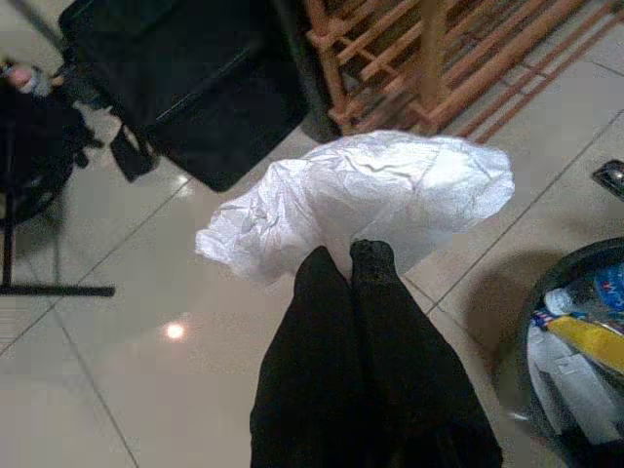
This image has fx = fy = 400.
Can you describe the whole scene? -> A dark two-fingered gripper reaches toward a crumpled white bag-like item above a tiled floor. A round dark bin with a plastic bottle, yellow packaging and white items in it is at the lower right. A wooden slatted piece of furniture, a large black item and other dark things are toward the top and left.
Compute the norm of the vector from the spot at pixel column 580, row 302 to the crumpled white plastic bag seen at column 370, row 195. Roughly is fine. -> 44 centimeters
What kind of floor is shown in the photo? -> The floor is made of shiny, light-coloured tiles.
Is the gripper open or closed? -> The gripper looks closed or nearly closed, with its two dark fingers close together.
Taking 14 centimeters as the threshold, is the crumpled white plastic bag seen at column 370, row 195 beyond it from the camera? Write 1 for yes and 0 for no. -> 0
